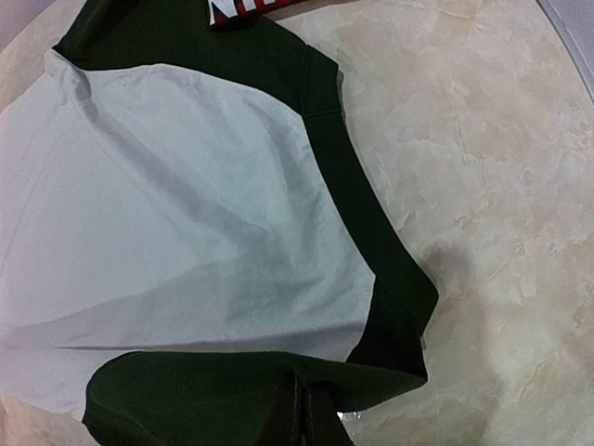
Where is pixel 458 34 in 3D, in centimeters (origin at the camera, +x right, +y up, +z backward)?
(12.2, 14.2, -19.0)

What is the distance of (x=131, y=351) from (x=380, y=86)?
0.27 m

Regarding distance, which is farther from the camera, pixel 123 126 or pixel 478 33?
pixel 123 126

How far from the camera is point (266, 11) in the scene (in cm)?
21.2

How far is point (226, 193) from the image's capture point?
0.693 ft

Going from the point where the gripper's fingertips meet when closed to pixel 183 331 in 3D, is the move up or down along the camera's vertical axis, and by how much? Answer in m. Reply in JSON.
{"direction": "down", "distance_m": 0.026}

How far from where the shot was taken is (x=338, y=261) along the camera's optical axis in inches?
7.63

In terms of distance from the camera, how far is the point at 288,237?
0.659 ft

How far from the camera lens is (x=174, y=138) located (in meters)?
0.22

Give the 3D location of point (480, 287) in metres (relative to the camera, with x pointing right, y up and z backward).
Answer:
(0.115, -0.042, -0.176)

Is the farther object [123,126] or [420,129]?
[123,126]

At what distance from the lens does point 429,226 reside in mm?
185

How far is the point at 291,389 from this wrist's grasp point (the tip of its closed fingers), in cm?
1.6

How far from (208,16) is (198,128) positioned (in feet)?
0.33

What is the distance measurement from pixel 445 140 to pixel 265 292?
15.3 centimetres

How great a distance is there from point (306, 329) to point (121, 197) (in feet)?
0.58

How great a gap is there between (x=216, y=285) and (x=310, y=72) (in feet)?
0.52

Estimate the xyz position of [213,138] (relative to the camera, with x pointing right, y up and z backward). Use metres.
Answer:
(-0.061, 0.059, -0.216)

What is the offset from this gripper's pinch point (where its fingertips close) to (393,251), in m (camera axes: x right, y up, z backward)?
(0.057, 0.035, -0.094)

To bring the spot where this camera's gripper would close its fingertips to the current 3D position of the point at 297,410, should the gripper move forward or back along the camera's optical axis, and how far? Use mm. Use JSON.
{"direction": "back", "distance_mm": 24}

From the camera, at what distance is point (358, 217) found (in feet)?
0.63

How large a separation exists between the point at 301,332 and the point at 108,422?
0.605 ft

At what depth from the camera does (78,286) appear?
23.2cm

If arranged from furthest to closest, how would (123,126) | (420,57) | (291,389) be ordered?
(123,126), (420,57), (291,389)

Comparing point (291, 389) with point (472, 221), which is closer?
point (291, 389)

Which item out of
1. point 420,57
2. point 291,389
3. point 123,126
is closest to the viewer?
point 291,389

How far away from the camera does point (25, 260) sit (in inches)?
9.92
